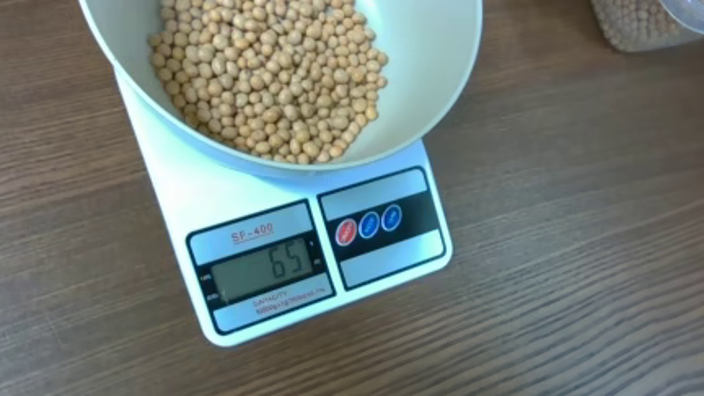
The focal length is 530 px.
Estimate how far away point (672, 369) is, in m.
0.372
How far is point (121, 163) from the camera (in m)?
0.283
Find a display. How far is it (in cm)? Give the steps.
Pixel: (264, 268)
Endpoints: (217, 286), (307, 252)
Apparent size = sqrt((307 - 217)^2 + (286 - 252)^2) = 96 px
Actual size: about 5.1 cm
Depth = focal length * actual size / apparent size = 530 * 5.1 / 96 = 28.2 cm
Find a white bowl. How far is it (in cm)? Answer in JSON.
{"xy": [424, 13], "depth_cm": 26.6}
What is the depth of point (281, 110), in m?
0.263
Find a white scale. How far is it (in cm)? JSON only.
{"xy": [294, 246], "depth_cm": 28.6}
